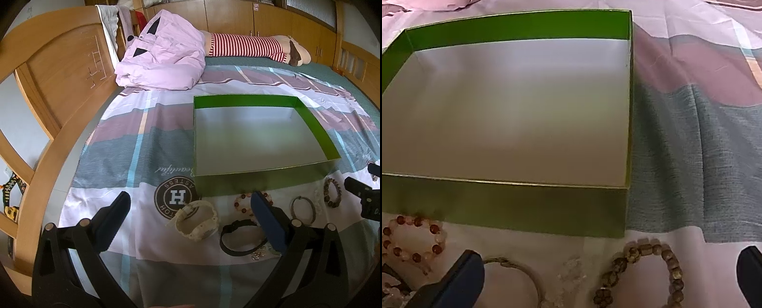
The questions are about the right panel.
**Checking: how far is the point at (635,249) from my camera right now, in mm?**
Somewhere near 208 millimeters.

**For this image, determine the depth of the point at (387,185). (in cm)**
The point at (387,185) sits about 20.1 centimeters away.

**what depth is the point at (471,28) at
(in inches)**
The depth is 12.5 inches.

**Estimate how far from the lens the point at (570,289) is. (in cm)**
About 19.7 centimeters.

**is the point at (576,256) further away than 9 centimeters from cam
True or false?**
True

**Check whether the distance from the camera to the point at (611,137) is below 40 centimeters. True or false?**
True

